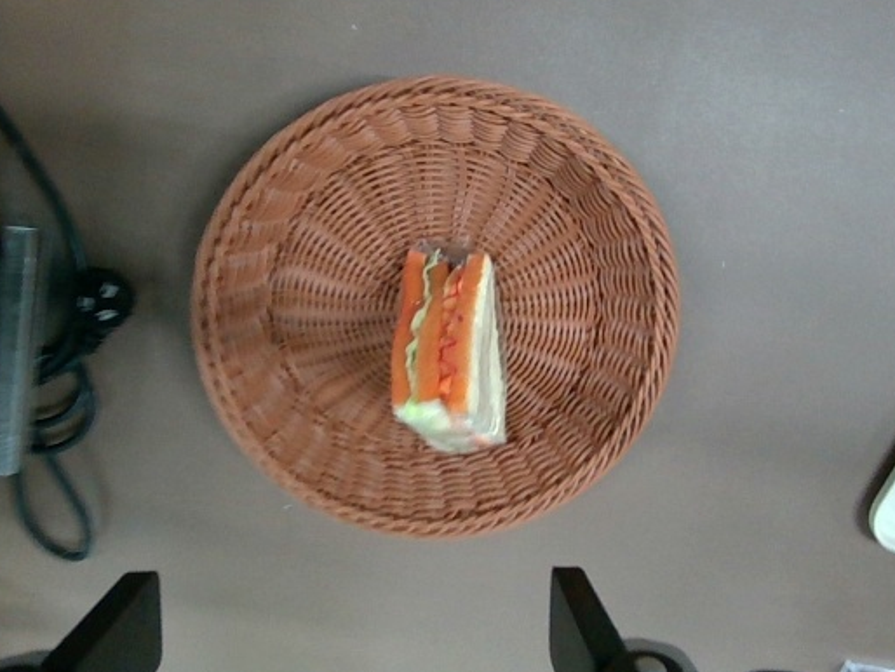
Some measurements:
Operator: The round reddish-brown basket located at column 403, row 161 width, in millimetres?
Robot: 291 mm.
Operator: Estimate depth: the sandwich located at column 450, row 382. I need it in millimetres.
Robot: 343 mm.
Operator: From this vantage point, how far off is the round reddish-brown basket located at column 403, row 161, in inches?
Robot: 16.1 in.
